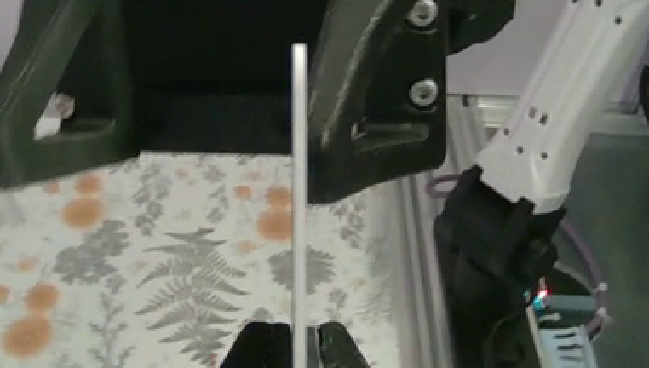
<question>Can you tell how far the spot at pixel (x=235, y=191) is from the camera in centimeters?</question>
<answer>77.5 cm</answer>
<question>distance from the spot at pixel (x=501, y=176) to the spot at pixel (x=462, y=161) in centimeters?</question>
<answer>25.7 cm</answer>
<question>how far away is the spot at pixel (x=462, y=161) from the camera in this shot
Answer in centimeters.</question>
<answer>83.3 cm</answer>
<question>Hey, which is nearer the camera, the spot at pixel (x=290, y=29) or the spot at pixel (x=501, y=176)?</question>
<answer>the spot at pixel (x=290, y=29)</answer>
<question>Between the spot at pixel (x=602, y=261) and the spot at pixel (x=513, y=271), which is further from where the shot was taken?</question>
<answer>the spot at pixel (x=602, y=261)</answer>
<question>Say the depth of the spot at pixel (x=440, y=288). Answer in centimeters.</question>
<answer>70.7 cm</answer>
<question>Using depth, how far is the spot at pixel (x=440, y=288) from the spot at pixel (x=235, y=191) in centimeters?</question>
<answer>22.9 cm</answer>
